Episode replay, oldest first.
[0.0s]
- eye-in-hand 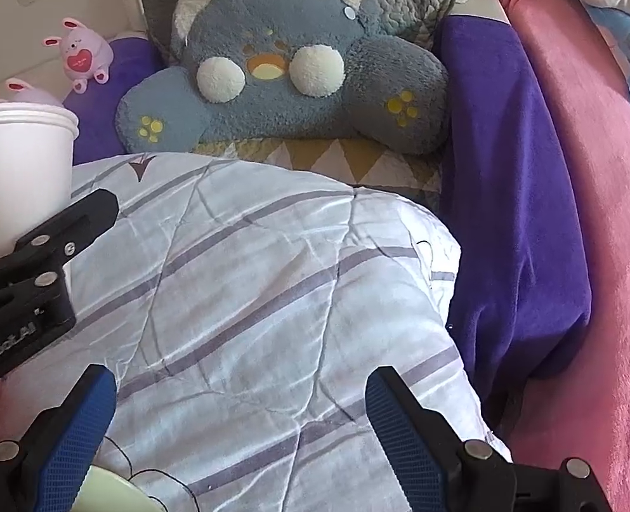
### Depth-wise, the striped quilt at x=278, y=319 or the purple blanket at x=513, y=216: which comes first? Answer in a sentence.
Of the striped quilt at x=278, y=319 and the purple blanket at x=513, y=216, the shallower in depth is the striped quilt.

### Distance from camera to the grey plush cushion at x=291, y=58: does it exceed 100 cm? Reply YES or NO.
NO

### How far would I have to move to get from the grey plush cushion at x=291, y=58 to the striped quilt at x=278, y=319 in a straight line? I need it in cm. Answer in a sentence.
The distance of the grey plush cushion at x=291, y=58 from the striped quilt at x=278, y=319 is about 55.4 cm.

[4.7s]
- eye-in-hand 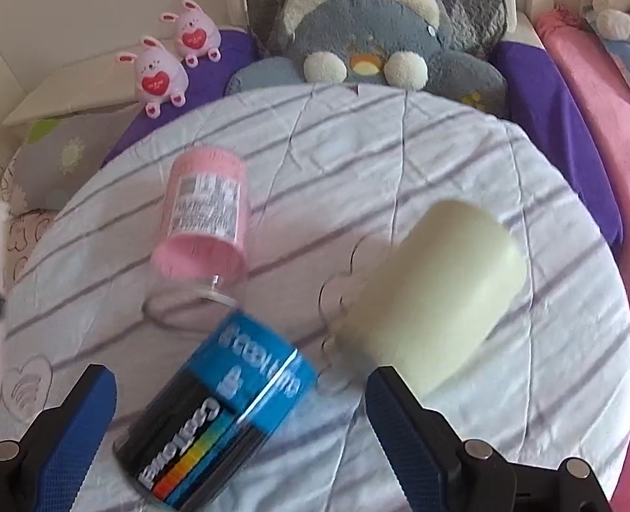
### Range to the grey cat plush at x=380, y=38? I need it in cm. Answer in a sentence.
The distance between the camera and the grey cat plush at x=380, y=38 comes out to 75.6 cm.

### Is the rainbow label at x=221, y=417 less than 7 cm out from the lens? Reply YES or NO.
NO

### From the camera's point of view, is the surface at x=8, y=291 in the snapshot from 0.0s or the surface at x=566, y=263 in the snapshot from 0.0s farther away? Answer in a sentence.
Given the surface at x=566, y=263 in the snapshot from 0.0s and the surface at x=8, y=291 in the snapshot from 0.0s, the farther one from the lens is the surface at x=566, y=263 in the snapshot from 0.0s.

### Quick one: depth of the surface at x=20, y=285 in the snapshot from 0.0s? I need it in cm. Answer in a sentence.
The distance from the camera to the surface at x=20, y=285 in the snapshot from 0.0s is 9.5 cm.

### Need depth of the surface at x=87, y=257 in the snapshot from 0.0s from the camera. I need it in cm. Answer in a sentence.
Measured from the camera, the surface at x=87, y=257 in the snapshot from 0.0s is 24.9 cm away.

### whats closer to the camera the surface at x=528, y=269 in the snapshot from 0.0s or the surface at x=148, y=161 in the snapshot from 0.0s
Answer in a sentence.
Comparing how far the surface at x=528, y=269 in the snapshot from 0.0s and the surface at x=148, y=161 in the snapshot from 0.0s are from the camera, the nearer is the surface at x=148, y=161 in the snapshot from 0.0s.

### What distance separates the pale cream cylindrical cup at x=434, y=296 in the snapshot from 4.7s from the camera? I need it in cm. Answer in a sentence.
The pale cream cylindrical cup at x=434, y=296 in the snapshot from 4.7s sits 19.3 cm from the camera.

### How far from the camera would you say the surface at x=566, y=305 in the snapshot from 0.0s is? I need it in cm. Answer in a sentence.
Along the camera's viewing axis, the surface at x=566, y=305 in the snapshot from 0.0s is 33.7 cm out.

